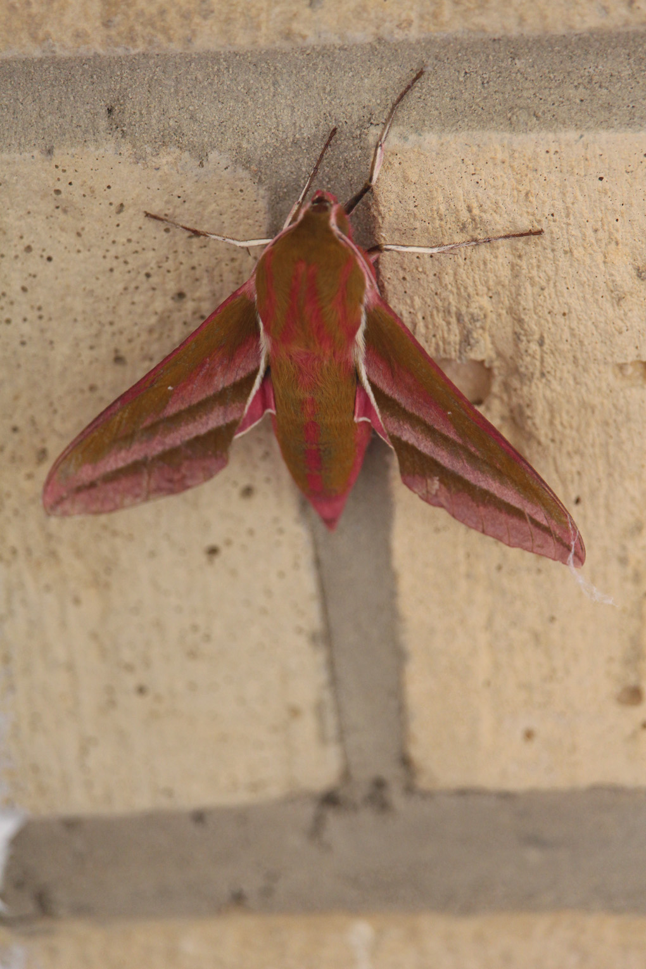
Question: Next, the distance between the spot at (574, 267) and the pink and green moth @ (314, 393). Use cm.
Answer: 2.9

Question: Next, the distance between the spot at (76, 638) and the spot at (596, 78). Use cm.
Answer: 8.2

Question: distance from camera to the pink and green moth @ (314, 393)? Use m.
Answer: 0.111

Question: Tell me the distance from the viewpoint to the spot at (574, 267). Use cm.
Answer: 11.4

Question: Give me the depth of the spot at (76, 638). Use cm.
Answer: 13.0

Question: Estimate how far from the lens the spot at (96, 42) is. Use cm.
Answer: 11.1

